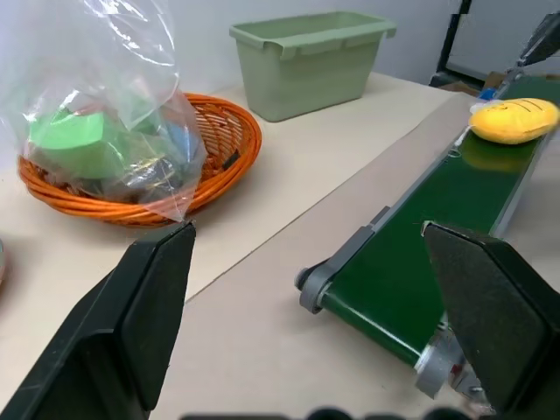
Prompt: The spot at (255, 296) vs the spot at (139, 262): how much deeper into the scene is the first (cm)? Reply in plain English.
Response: Around 25 cm deeper.

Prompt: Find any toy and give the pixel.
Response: (514, 121)

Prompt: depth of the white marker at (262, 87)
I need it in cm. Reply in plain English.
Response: I can't see the white marker here.

